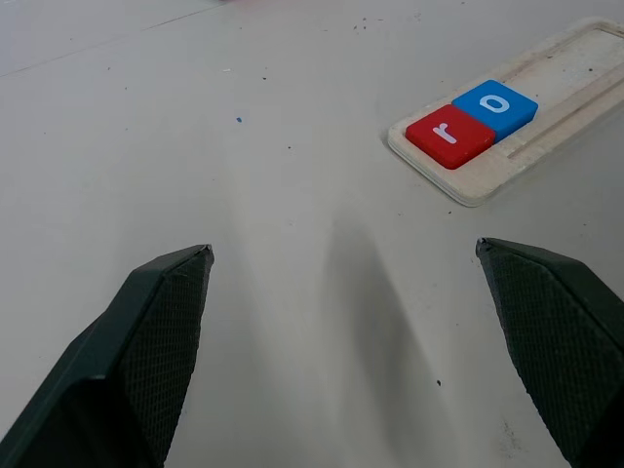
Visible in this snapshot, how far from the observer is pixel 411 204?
0.17 m

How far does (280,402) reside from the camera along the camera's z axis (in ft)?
0.41

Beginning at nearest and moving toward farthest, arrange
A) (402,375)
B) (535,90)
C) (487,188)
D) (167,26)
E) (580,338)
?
1. (580,338)
2. (402,375)
3. (487,188)
4. (535,90)
5. (167,26)

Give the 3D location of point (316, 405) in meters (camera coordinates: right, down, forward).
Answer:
(0.001, 0.056, 0.125)

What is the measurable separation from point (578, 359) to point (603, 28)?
27.0 centimetres

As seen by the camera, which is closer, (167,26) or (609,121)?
(609,121)

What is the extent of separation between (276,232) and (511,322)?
0.10 metres

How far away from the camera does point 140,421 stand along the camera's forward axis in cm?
6.1

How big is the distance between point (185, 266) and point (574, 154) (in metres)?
0.19

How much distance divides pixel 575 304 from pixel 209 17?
329mm

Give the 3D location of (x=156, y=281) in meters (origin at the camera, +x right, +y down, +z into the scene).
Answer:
(-0.029, 0.009, 0.071)

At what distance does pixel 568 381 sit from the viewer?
0.219 feet

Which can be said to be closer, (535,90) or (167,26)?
(535,90)

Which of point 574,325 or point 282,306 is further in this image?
point 282,306

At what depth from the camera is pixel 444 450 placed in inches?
4.49

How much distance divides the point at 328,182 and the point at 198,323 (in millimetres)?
111

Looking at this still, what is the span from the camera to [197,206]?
0.595ft

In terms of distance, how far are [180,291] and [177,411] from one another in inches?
0.93

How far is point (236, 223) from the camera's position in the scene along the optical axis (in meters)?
0.17

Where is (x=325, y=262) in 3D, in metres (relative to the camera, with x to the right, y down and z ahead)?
(0.005, 0.011, 0.157)

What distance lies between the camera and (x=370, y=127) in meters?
0.21

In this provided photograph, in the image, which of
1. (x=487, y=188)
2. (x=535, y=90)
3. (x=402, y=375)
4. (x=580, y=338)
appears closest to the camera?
(x=580, y=338)

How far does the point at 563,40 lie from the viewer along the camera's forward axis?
0.782 ft
